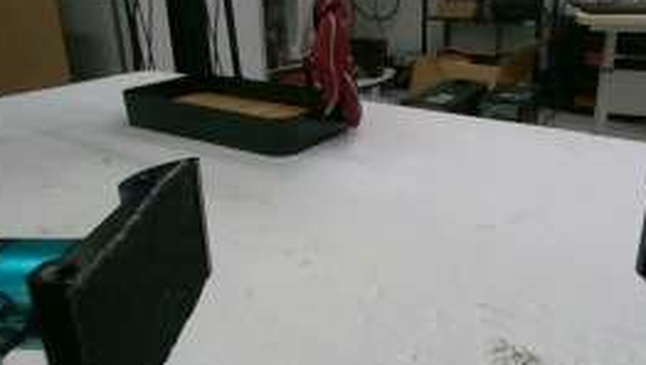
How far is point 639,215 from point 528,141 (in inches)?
5.30

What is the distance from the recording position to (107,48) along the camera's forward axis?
2.31 metres

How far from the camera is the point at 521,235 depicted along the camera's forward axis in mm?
275

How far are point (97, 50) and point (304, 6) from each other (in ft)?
7.19

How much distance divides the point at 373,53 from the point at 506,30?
835 millimetres

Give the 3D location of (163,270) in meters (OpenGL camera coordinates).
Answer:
(-0.024, -0.013, -0.085)

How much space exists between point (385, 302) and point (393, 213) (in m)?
0.09

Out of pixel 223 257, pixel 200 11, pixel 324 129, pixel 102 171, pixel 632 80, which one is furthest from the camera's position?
pixel 632 80

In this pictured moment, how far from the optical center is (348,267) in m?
0.26

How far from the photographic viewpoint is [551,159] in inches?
14.76

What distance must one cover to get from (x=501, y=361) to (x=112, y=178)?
0.29m

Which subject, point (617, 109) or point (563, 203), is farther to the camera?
point (617, 109)

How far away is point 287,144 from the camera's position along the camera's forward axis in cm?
40.5

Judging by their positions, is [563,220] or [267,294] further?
[563,220]

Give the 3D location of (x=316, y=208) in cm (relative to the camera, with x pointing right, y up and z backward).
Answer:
(-0.3, -1.5, -32.0)

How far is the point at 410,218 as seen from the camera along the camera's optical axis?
0.30 metres

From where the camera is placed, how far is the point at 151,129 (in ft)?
1.60

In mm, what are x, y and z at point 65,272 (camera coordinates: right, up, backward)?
(-29, -10, -64)

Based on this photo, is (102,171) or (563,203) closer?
(563,203)

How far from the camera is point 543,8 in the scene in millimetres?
2780

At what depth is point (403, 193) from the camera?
333mm

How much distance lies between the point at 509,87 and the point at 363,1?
1.92 meters

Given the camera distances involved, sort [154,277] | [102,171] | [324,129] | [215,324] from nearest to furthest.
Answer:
[154,277]
[215,324]
[102,171]
[324,129]
